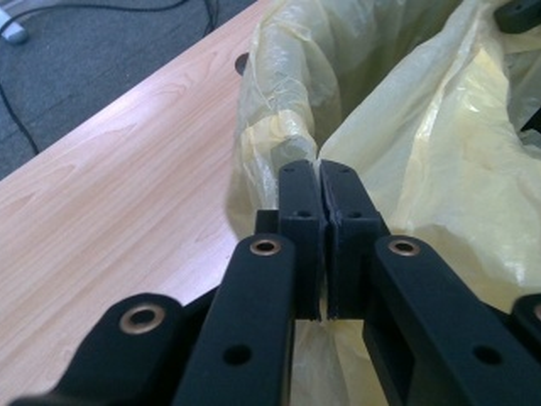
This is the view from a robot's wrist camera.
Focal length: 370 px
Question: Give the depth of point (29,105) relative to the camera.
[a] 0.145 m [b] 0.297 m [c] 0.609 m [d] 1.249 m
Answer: d

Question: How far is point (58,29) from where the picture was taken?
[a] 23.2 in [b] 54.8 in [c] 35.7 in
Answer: b

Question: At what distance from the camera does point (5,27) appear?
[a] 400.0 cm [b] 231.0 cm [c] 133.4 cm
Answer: c

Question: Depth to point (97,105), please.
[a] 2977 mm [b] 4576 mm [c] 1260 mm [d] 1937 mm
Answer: c

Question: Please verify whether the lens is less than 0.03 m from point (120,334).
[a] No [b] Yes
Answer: a

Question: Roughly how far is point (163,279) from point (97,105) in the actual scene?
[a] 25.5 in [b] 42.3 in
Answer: b

